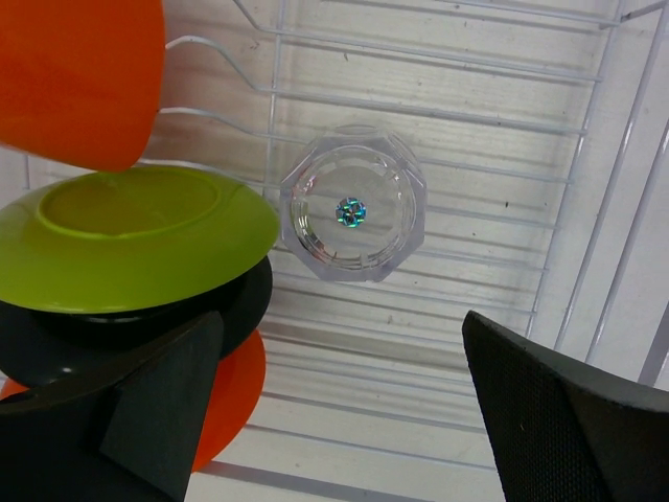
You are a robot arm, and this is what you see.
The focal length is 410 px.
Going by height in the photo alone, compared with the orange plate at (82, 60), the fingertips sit lower.
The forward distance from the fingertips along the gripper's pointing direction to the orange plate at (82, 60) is 9.4 cm.
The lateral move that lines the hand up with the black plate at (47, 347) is 13.6 cm to the left.
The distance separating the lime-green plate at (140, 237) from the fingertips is 9.9 cm.
